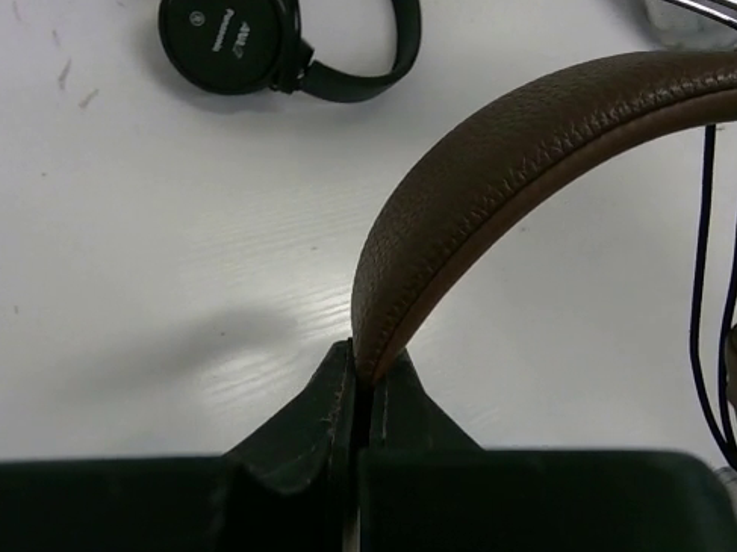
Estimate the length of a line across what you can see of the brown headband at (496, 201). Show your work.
Physical size ≈ 8.6 cm
Opposite edges: (353, 294), (728, 52)
Size in pixels = √((728 − 353)² + (294 − 52)²) = 446 px
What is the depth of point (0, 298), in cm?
28.0
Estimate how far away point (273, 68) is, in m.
0.317
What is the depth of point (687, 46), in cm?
49.3
